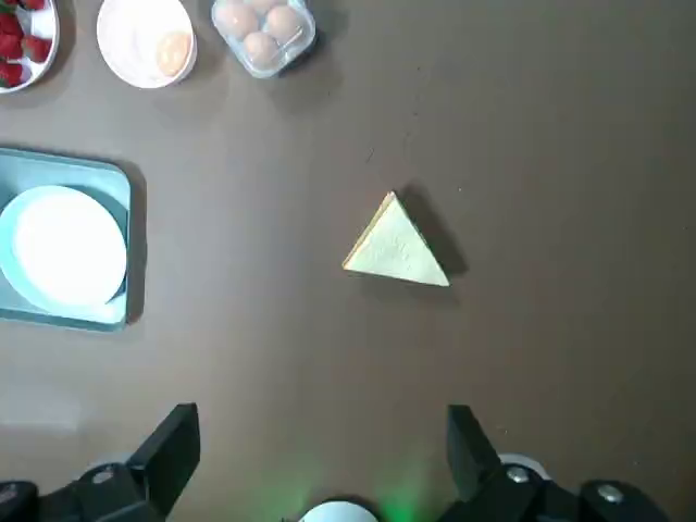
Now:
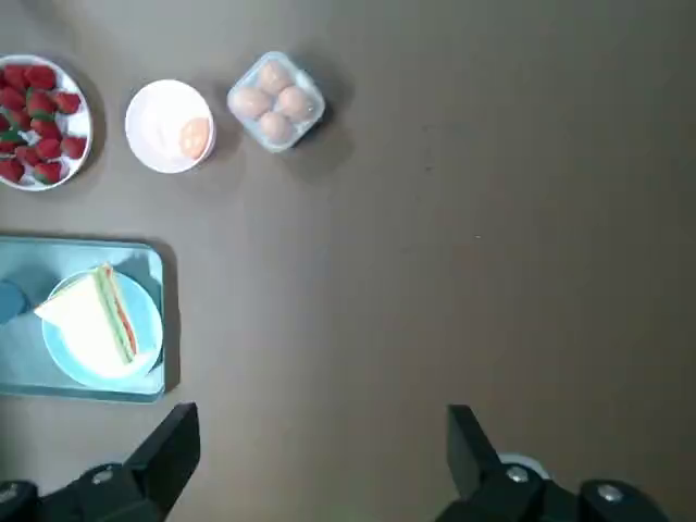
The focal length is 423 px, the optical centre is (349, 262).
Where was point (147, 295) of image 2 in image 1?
[112, 219]
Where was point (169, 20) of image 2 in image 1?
out of view
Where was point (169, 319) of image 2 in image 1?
[134, 247]
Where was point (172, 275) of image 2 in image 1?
[140, 201]
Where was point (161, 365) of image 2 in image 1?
[123, 295]
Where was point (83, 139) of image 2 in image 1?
[47, 41]
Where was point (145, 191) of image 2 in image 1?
[116, 108]
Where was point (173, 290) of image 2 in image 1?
[140, 217]
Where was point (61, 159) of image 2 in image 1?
[22, 61]
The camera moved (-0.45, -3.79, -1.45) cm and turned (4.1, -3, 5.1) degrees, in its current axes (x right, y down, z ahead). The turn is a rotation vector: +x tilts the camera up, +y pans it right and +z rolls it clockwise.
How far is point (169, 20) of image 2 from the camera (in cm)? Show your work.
In image 1: out of view, so can't triangulate
Estimated depth ≈ 57.6 cm
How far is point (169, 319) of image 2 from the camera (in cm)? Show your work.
In image 1: (134, 247)
Lens distortion: small
Corrected for the turn = (134, 247) rotated by (-4.1, 3, -5.1) degrees = (162, 295)
Disparity in y = 295 - 319 = -24 px
Pixels from centre = 295 - 262 = 33 px
Depth = (focal length × move down - pixels from centre × move ahead) / disparity = (423 × (-3.79) - 33 × (-1.45)) / (-24) = (-1603.17 - (-47.85)) / (-24) = -1555.32 / (-24) = 64.8 cm
